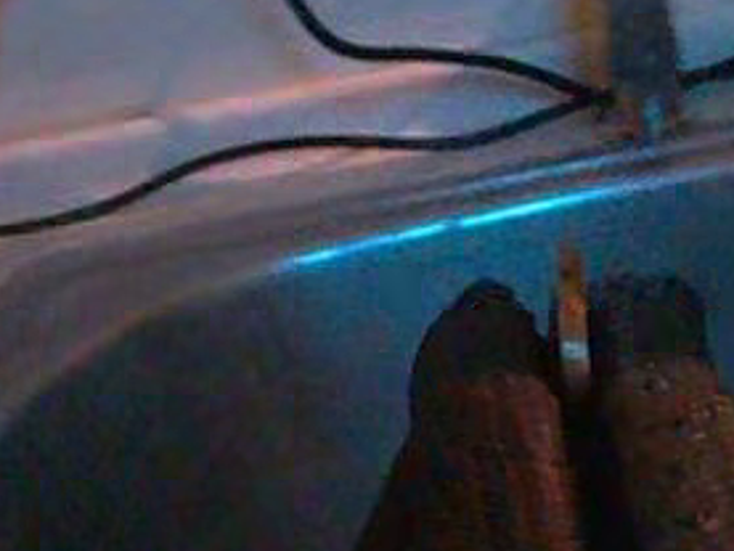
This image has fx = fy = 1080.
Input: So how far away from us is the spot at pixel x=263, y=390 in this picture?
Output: about 399 mm
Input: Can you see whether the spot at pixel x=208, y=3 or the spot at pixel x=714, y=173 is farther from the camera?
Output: the spot at pixel x=208, y=3
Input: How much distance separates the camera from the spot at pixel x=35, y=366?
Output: about 355 mm
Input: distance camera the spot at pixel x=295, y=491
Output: about 408 mm
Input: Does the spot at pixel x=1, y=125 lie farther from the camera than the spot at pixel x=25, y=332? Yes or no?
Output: yes
